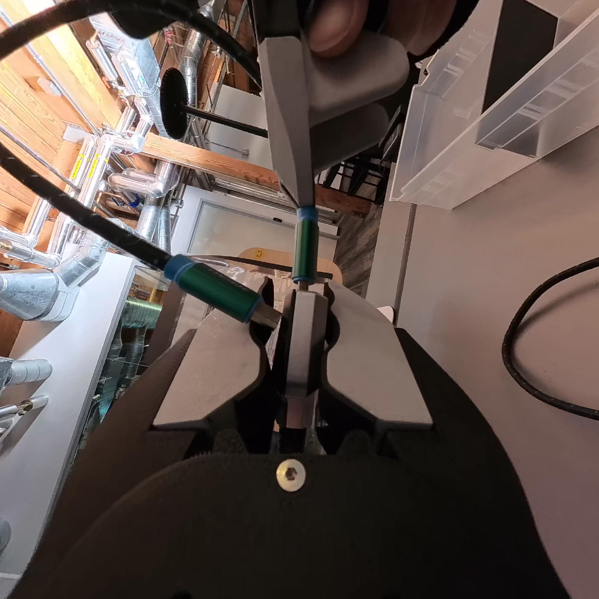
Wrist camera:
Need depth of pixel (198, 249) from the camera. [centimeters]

409.3cm

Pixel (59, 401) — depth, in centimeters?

236.4cm

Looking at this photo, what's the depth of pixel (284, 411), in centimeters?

9.1cm

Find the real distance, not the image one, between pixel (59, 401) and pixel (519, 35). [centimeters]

348.8cm

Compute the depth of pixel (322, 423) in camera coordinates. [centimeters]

13.1cm

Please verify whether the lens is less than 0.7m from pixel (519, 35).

yes

